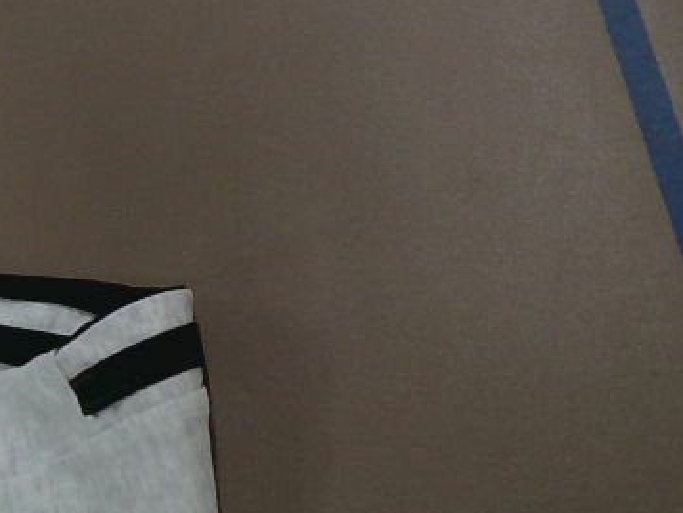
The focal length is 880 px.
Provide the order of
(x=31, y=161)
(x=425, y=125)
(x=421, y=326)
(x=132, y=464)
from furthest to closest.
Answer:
(x=31, y=161), (x=425, y=125), (x=421, y=326), (x=132, y=464)

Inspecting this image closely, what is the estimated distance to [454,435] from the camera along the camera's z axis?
0.773 ft

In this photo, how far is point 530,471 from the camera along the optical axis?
229 millimetres

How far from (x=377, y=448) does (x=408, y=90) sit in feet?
0.365

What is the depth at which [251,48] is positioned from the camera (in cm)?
29.7

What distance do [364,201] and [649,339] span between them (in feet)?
0.291

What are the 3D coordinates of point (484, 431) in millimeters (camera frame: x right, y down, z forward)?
(38, 47, 235)

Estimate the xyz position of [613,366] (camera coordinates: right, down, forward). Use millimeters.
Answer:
(71, 29, 235)

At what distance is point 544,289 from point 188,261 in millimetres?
106

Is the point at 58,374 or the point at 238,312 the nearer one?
the point at 58,374

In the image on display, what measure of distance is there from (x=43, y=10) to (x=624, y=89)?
201mm

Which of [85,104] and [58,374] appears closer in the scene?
[58,374]

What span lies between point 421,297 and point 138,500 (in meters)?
0.096

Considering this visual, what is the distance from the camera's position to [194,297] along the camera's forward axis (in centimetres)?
26.6

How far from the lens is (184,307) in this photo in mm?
238

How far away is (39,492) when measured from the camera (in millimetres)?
243

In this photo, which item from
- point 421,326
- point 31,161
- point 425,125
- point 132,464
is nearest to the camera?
point 132,464

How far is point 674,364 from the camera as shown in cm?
23.3

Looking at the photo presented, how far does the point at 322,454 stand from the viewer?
9.46 inches

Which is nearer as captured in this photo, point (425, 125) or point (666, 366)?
point (666, 366)

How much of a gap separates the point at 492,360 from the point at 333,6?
0.130 metres

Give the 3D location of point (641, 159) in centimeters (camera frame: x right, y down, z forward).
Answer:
(8.4, -2.7, 25.6)

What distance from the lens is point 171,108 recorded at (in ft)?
0.963
